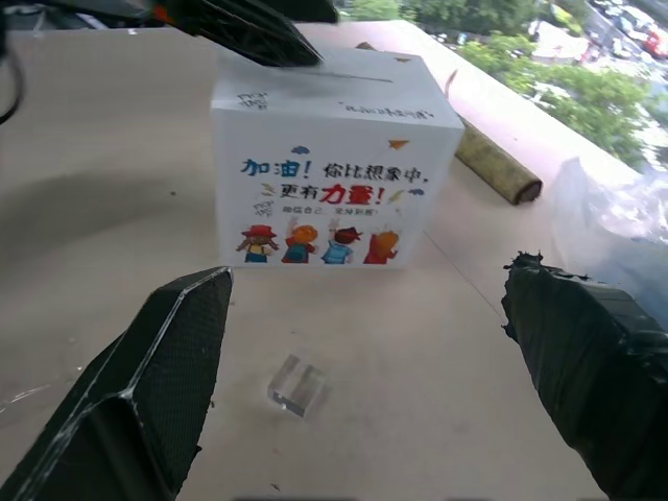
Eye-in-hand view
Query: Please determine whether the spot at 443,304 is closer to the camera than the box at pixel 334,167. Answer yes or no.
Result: no
